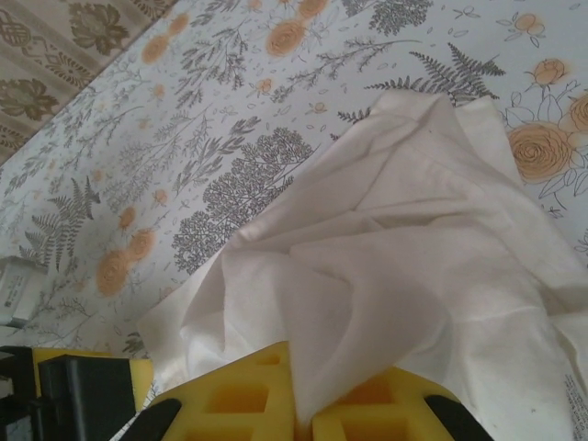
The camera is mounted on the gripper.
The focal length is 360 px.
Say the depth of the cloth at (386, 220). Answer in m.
0.230 metres

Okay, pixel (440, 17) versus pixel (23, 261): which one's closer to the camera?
pixel (23, 261)

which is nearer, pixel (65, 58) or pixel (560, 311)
pixel (560, 311)

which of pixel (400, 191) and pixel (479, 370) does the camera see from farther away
pixel (400, 191)

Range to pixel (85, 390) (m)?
0.210 metres

